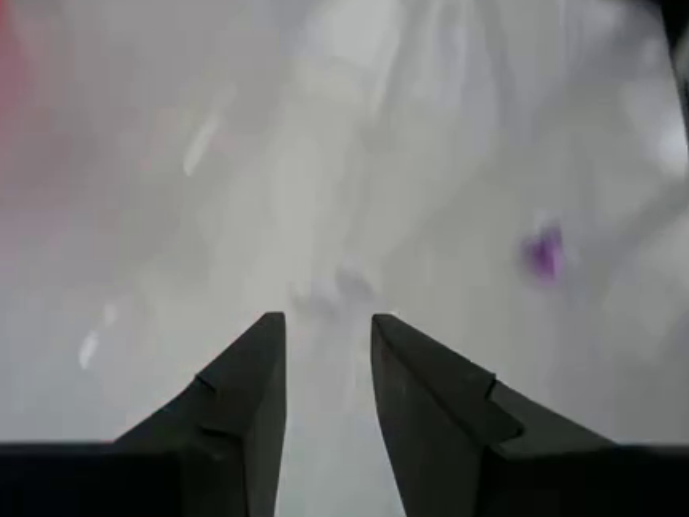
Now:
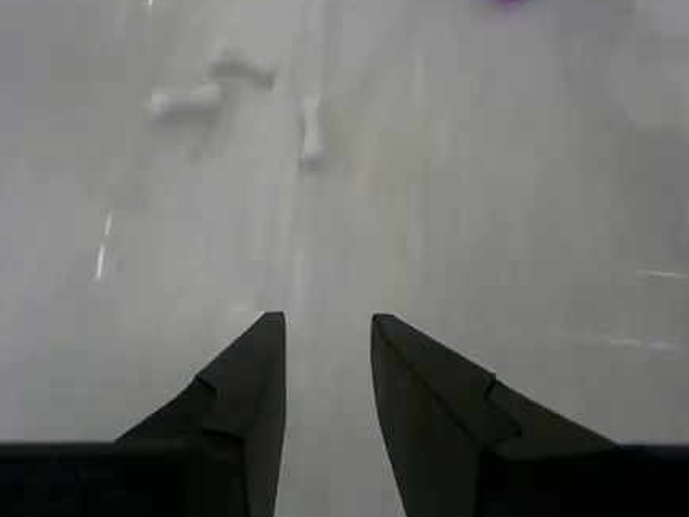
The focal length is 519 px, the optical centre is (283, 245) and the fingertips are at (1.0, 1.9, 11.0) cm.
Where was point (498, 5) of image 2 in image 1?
[532, 276]
